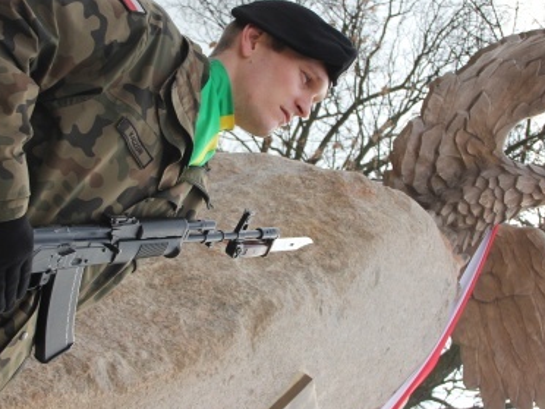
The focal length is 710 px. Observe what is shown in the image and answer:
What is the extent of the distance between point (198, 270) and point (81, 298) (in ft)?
4.59

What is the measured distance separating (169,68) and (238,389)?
164 cm

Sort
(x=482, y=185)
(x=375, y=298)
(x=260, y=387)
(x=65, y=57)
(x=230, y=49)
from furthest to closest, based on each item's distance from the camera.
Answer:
(x=482, y=185) > (x=375, y=298) > (x=260, y=387) > (x=230, y=49) > (x=65, y=57)

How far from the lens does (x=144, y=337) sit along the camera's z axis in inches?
108

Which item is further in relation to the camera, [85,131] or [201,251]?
[201,251]

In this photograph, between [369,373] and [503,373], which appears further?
[503,373]

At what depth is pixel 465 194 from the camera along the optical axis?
439 centimetres

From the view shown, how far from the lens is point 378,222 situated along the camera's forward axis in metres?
3.82

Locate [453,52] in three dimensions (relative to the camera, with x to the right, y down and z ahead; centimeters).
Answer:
(272, -230, 1082)

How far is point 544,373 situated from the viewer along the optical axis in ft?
14.9

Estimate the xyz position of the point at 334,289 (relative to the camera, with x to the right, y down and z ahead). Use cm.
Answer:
(29, 40, 338)

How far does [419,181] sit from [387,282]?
3.63 feet

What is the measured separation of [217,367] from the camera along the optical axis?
277 centimetres

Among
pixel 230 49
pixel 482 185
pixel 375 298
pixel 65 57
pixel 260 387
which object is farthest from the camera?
pixel 482 185

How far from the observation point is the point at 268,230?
2405 millimetres

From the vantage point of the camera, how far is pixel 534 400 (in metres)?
4.60

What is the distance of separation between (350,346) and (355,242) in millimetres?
520

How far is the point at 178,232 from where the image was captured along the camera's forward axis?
1.86 m

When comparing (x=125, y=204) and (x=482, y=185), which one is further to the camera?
(x=482, y=185)

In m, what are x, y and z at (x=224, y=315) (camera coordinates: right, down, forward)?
(-0.20, 0.46, 2.91)

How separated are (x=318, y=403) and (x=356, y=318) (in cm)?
46

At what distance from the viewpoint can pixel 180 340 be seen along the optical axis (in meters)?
2.72

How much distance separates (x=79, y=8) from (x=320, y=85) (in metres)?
0.69
